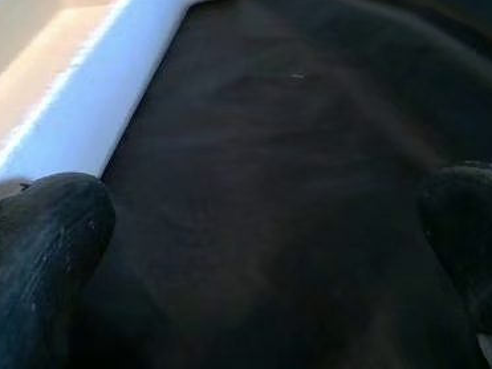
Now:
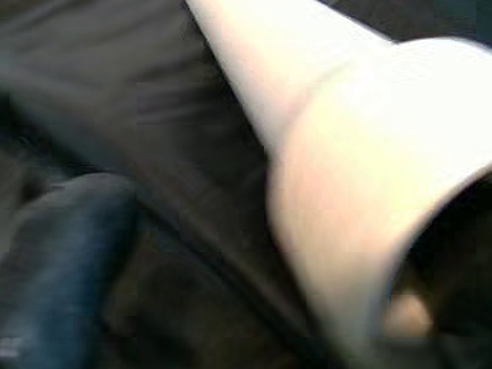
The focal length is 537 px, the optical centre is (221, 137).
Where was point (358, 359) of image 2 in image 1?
on the gripper
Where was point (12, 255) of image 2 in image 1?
on the gripper
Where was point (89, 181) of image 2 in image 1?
on the gripper
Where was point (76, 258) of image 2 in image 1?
on the gripper
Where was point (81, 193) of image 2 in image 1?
on the gripper
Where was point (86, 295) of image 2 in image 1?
on the gripper
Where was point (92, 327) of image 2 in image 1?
on the gripper
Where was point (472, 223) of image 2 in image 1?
on the gripper
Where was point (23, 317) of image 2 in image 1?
on the gripper
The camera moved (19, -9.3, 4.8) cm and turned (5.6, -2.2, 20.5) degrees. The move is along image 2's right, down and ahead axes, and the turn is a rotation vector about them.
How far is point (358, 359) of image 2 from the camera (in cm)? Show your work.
Match in image 1: it moves with the camera, so can't triangulate
Depth by eye ≈ 7.8 cm
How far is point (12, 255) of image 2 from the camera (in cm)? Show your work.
Match in image 1: it moves with the camera, so can't triangulate
Depth by eye ≈ 6.7 cm
